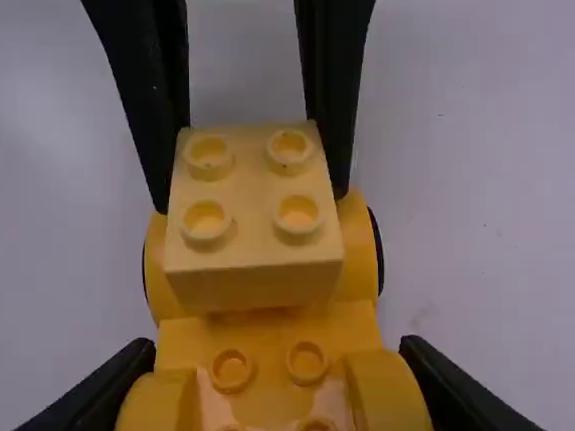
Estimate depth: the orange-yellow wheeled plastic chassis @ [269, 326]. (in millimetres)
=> Somewhere near 90 millimetres.
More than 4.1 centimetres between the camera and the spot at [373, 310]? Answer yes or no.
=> Yes.
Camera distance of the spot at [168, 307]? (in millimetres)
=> Somewhere near 92 millimetres.
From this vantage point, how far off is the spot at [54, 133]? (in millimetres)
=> Maybe 177 millimetres.
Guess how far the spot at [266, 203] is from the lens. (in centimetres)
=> Depth: 7.6 centimetres.
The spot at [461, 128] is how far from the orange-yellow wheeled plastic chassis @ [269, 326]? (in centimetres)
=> Best guess: 12.3 centimetres.
